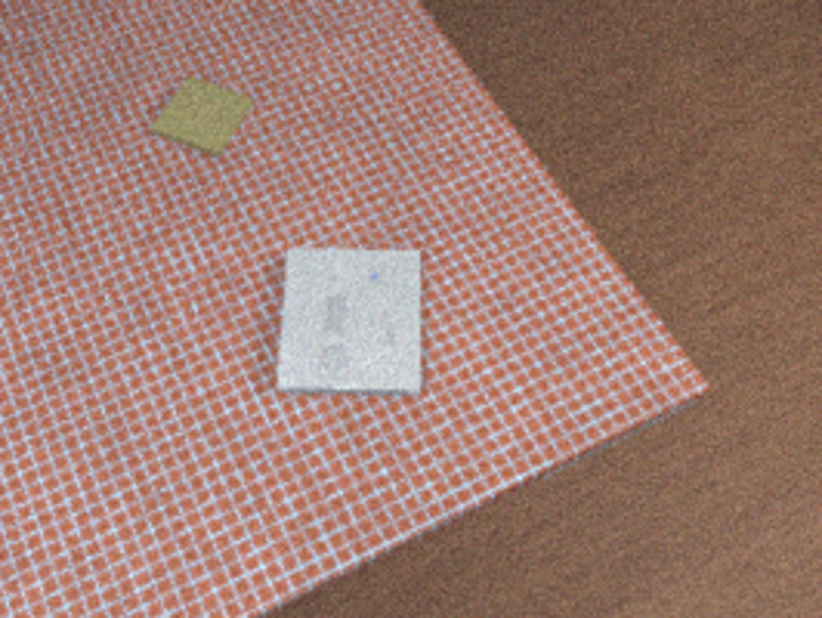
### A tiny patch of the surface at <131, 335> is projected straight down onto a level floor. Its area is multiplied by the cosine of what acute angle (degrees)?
0

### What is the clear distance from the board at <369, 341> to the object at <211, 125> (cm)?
16.8

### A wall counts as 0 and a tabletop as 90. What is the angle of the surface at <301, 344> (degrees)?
89

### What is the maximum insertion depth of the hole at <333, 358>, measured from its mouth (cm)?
0.9

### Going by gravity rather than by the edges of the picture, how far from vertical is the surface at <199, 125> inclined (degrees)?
89

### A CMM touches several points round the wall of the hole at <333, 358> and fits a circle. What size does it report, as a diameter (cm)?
3.2

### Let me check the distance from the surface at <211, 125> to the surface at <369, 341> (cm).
35.7

